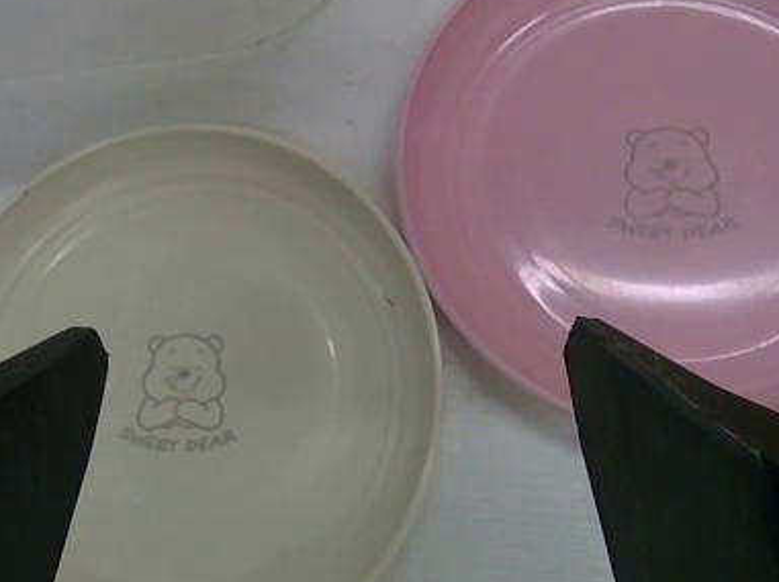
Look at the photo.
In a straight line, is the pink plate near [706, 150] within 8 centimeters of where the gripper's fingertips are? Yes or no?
no
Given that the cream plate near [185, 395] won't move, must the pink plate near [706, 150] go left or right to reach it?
left
